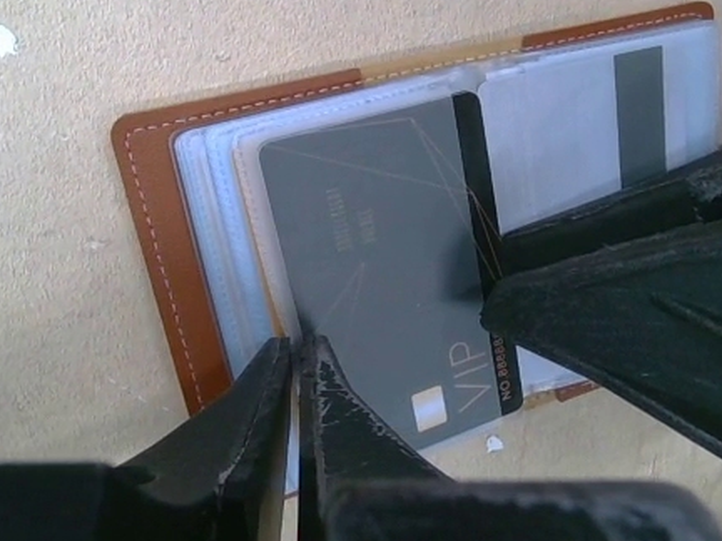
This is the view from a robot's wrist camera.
**Question:** The brown leather card holder seen at (x=149, y=237) — depth? In centimeters, please.
**Answer:** 14.6

**Question:** From the camera's viewpoint, is pixel (x=574, y=448) closer in than pixel (x=540, y=164)? (yes/no)
**Answer:** No

**Question:** how far pixel (x=574, y=448) from the grey VIP card seen at (x=375, y=254)
In centimeters, please.
**Answer:** 9.9

**Question:** If I'm looking through this camera, how far away is the grey VIP card seen at (x=375, y=254)? In centimeters, please.
**Answer:** 15.8

**Question:** Please report the distance between the lens and pixel (x=445, y=401). In centimeters, please.
**Answer:** 17.6

